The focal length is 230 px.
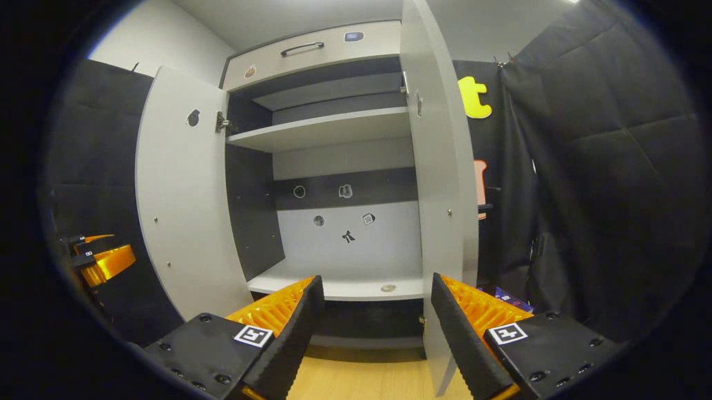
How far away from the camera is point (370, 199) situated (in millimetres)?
766

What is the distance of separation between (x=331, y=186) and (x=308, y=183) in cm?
8.4

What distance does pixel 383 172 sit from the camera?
74.5 centimetres

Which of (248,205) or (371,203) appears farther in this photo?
(371,203)

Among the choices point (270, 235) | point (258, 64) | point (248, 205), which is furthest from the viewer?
point (270, 235)

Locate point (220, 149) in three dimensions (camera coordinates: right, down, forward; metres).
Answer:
(-0.375, -0.149, 0.510)

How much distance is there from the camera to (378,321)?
631 millimetres

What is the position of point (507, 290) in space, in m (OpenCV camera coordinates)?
(0.772, 0.561, 0.874)

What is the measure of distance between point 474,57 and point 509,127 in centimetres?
54.7

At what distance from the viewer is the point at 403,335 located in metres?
0.544

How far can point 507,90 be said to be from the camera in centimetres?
86.4

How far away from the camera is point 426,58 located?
185 millimetres

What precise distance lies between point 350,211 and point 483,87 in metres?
1.028

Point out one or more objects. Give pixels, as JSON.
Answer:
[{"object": "wooden floor", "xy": [361, 387]}]

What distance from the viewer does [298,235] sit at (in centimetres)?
80.0

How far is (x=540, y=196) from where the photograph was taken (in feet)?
2.580

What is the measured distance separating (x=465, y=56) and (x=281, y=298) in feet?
4.755

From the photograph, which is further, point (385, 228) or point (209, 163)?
point (385, 228)
